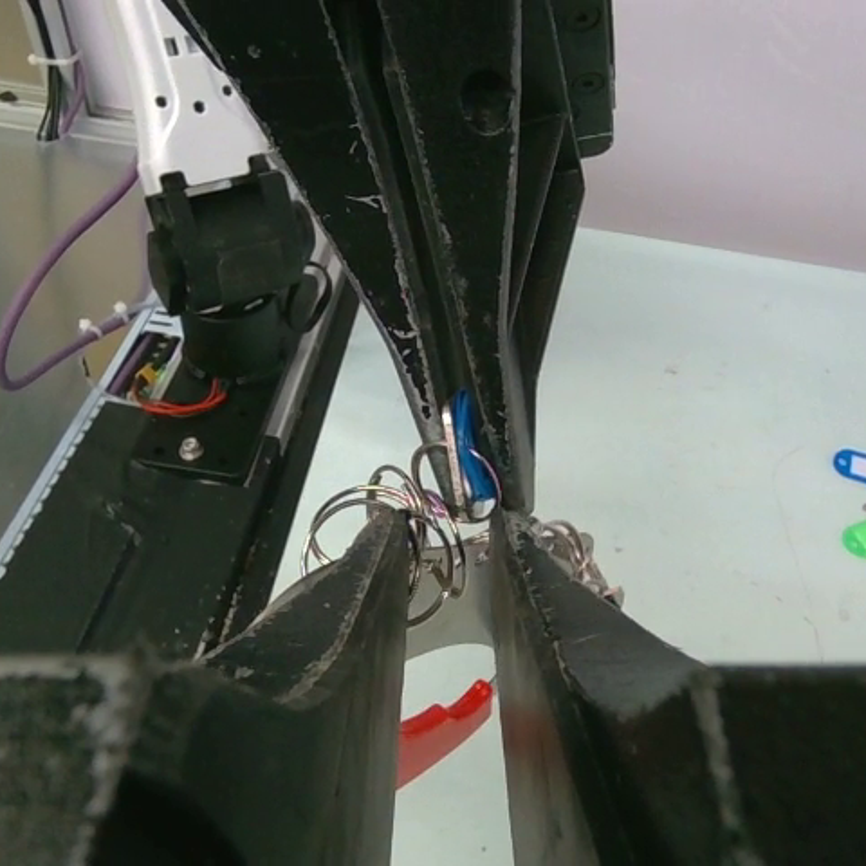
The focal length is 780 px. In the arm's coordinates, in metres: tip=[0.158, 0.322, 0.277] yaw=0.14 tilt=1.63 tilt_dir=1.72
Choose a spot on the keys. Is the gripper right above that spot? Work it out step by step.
Keys: at (468, 455)
Spot straight below the gripper: (449, 525)
Gap right in the image ≈ 0.002 m
Gap up in the image ≈ 0.005 m
Image right, in the arm's axes = (cos(yaw), sin(yaw)) = (cos(0.14), sin(0.14)) = (0.990, 0.140)
Image up, in the arm's axes = (-sin(yaw), cos(yaw)) = (-0.140, 0.990)
Move = gap right × image right + gap up × image up = 0.002 × (0.990, 0.140) + 0.005 × (-0.140, 0.990) = (0.001, 0.005) m
New position = tip + move = (0.158, 0.322) + (0.001, 0.005) = (0.159, 0.327) m
Distance to move = √(0.001² + 0.005²) = 0.005 m
Lined up (within 0.02 m)? 0.005 < 0.02, so yes
